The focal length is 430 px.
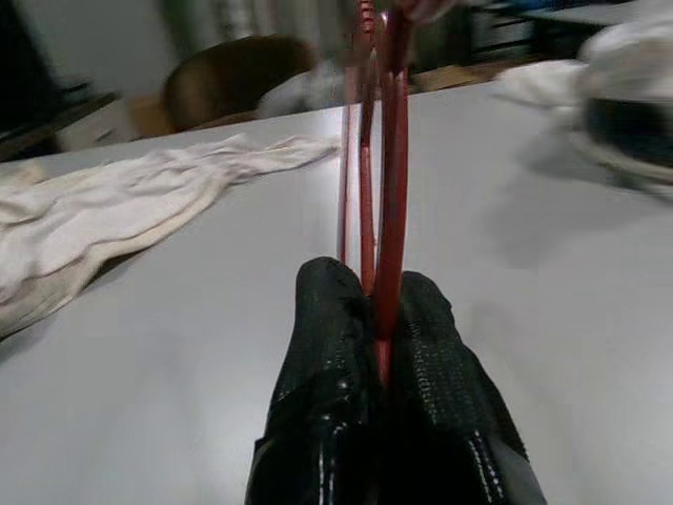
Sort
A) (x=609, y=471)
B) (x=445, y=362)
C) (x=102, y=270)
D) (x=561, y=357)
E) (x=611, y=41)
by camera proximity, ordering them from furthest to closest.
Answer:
(x=102, y=270)
(x=611, y=41)
(x=561, y=357)
(x=609, y=471)
(x=445, y=362)

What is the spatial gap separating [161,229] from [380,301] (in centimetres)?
38.8

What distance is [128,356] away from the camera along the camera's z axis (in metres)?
0.27

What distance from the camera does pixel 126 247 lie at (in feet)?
1.26

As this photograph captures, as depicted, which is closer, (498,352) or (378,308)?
(378,308)

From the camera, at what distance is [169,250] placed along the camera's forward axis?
0.38 metres

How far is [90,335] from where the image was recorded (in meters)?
0.30

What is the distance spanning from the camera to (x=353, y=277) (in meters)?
0.08

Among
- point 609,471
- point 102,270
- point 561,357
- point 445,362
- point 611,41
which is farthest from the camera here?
point 102,270

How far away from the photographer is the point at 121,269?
0.37 m

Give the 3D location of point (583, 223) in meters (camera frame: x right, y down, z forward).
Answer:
(0.175, -0.018, 0.307)

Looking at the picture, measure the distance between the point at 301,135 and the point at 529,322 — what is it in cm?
40.8

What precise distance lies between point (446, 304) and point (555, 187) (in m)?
0.33

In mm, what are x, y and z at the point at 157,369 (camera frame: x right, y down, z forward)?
(-109, 72, 253)

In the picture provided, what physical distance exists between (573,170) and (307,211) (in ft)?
0.79

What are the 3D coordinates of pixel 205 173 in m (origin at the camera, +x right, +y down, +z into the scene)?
(-0.154, -0.087, 0.488)

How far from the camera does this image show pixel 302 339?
6.7cm

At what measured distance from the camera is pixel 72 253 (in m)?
0.36

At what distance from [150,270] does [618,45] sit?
1.249ft

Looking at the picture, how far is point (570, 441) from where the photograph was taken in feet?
0.58

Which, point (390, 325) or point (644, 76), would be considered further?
point (644, 76)

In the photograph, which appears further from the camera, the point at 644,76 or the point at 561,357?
the point at 644,76

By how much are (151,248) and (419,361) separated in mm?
378
